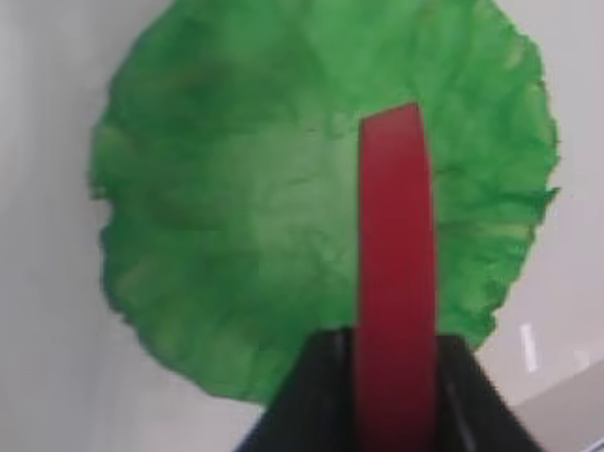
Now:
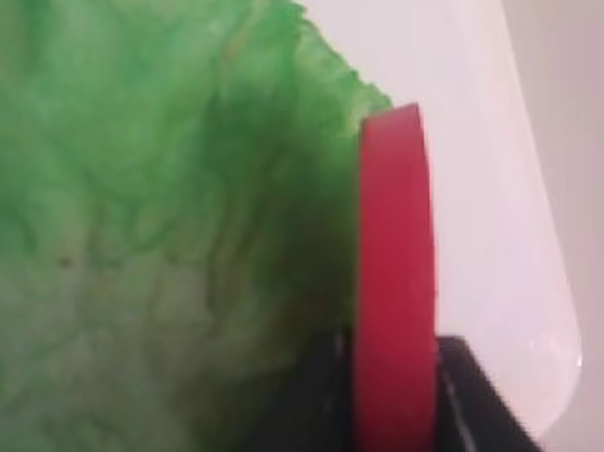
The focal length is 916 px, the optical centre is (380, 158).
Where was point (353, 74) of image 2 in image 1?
[511, 27]
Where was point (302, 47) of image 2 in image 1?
[478, 7]
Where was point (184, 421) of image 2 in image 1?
hidden
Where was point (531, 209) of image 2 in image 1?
out of view
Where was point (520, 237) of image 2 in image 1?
out of view
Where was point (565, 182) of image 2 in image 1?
out of view
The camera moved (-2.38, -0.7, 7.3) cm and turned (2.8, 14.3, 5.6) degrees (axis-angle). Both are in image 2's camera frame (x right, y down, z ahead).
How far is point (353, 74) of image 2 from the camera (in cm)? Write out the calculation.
Match in image 1: (511, 27)
Lens distortion: small
With the camera's turn undone = (511, 27) rotated by (-2.8, -14.3, -5.6) degrees = (270, 72)
Parallax in x = 270 - 353 = -83 px
Pixels from centre = 270 - 380 = -110 px
Depth = (focal length * move right - pixels from centre * move ahead) / parallax = (916 * (-2.38) - (-110) * 7.3) / (-83) = (-2180.08 - (-803)) / (-83) = -1377.08 / (-83) = 16.6 cm
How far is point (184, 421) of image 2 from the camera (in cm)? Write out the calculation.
Match in image 1: hidden, so can't triangulate
Depth: about 14.9 cm
